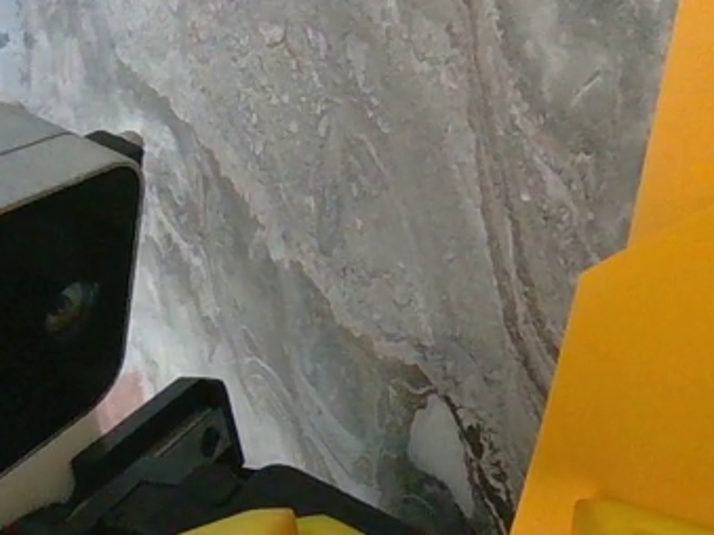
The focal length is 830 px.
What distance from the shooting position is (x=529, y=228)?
0.12m

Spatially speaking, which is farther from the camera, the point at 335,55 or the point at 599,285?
the point at 335,55

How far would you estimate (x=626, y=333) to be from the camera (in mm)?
83

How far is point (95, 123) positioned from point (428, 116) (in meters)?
0.29

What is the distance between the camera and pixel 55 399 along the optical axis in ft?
0.38

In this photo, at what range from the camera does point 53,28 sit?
467 millimetres

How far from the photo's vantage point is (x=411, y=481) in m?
0.16

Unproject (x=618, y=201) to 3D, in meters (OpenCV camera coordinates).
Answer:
(0.033, -0.009, 0.103)

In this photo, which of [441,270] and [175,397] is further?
[175,397]

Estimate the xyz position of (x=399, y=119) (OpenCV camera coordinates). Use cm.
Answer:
(0.8, -2.7, 14.8)

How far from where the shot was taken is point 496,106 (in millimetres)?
123

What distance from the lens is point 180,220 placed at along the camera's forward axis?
28.2 centimetres

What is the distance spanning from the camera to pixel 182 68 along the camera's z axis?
0.864ft

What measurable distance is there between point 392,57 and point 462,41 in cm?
2.2

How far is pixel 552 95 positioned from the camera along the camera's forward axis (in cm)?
11.1

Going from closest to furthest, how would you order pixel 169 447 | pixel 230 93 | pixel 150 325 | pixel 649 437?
pixel 649 437, pixel 169 447, pixel 230 93, pixel 150 325

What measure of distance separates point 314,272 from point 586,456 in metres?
0.11

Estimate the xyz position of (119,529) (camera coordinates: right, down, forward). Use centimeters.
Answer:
(-3.6, 4.0, 13.1)

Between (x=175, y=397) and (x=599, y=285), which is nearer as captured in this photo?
(x=599, y=285)

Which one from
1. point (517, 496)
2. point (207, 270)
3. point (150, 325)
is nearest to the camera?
point (517, 496)

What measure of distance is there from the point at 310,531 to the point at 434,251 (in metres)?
0.05

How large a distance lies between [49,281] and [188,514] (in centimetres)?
4.7
